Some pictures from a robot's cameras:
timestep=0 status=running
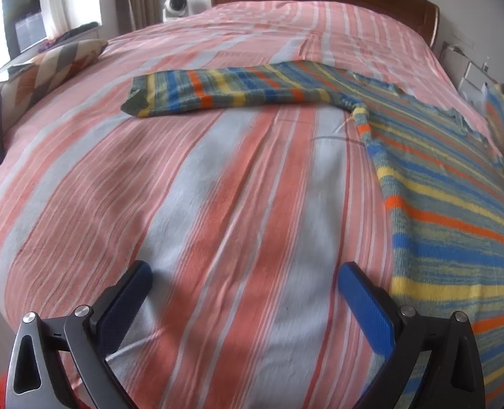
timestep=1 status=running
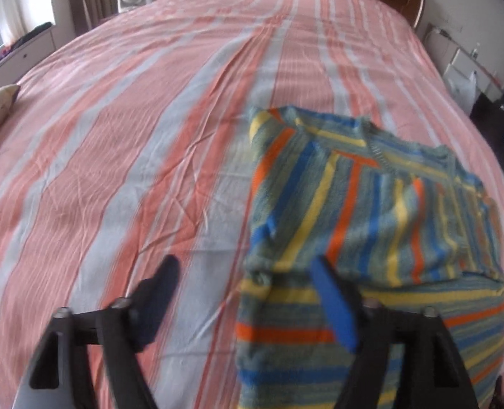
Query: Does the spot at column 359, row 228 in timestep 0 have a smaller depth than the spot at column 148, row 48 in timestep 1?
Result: yes
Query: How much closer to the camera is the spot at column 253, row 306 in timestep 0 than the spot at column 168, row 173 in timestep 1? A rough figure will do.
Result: 3 inches
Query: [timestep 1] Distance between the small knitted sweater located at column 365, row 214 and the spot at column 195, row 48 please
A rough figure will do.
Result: approximately 14 inches
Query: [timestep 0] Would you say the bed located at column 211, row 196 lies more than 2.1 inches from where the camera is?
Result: yes
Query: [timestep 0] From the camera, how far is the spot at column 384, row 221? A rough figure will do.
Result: approximately 5 inches
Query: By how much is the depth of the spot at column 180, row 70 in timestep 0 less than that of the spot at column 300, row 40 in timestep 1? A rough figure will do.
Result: 7 inches
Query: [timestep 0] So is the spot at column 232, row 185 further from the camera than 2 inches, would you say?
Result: yes
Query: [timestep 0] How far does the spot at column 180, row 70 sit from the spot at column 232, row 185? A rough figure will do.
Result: approximately 9 inches
